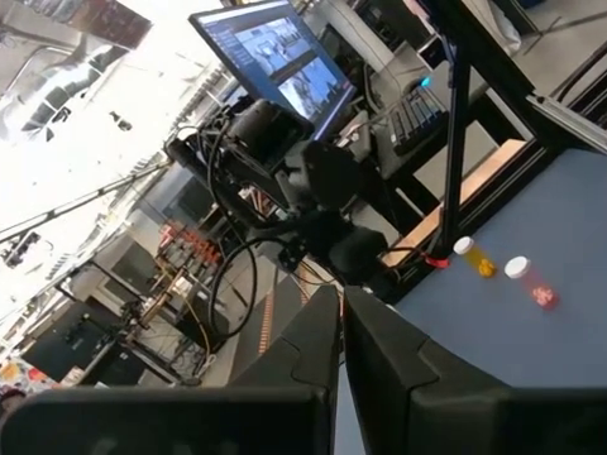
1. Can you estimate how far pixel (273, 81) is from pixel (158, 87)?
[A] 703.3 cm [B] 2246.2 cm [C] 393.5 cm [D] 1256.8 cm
C
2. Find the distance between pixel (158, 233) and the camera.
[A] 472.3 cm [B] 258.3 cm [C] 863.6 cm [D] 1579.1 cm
A
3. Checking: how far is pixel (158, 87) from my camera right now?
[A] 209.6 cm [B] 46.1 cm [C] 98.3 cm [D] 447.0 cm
D
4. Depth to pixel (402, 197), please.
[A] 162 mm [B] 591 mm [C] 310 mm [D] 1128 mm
D
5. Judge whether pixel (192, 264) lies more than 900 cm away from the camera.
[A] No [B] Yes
A
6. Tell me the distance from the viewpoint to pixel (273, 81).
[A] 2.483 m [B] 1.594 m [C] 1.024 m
C
